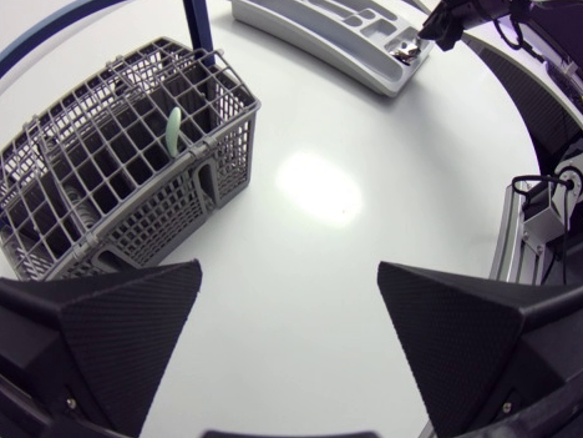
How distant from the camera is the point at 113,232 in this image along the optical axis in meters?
0.167

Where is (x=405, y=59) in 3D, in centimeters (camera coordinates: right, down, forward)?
(21.2, -28.9, 42.8)

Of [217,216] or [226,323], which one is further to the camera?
[217,216]

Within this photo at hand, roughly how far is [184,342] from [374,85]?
0.415 metres

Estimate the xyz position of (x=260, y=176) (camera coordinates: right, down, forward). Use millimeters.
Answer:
(-34, -47, 309)

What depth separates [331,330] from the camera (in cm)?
25.7

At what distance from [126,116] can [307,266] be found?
0.213 metres

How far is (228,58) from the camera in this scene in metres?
0.381

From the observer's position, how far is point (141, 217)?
17.9 cm

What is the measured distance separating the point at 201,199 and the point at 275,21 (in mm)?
345

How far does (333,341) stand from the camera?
0.253m

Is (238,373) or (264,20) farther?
(264,20)

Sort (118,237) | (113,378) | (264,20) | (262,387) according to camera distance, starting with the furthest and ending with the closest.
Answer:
(264,20) → (262,387) → (118,237) → (113,378)

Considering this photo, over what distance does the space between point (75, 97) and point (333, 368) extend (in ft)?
1.117

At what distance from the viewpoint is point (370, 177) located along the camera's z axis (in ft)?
1.089

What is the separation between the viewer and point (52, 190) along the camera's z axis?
14.8 centimetres

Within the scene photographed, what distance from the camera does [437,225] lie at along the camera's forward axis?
1.056ft
